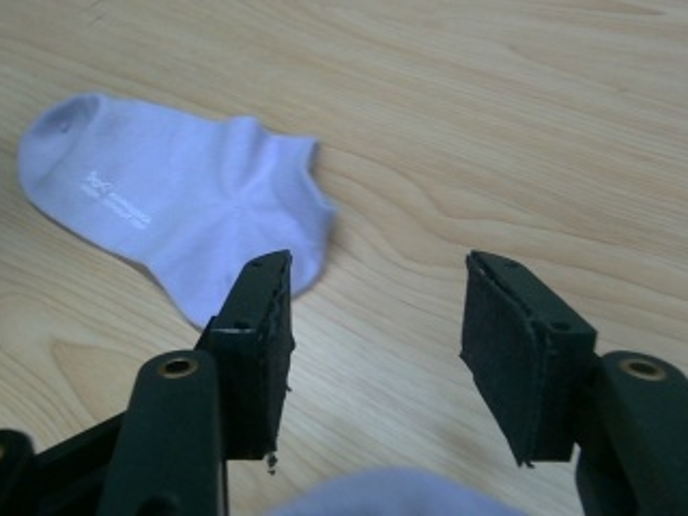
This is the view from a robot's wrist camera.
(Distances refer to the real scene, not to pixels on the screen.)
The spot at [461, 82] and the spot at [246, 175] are 11.2 centimetres apart.
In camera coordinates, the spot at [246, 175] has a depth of 19.8 centimetres.
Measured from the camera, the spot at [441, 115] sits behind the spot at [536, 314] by 13.9 centimetres.
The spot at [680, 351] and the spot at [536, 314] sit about 9.9 centimetres from each other.
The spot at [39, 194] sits 21.7 centimetres from the camera.
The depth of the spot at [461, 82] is 22.3 centimetres.
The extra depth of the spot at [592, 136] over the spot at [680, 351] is 5.2 centimetres.
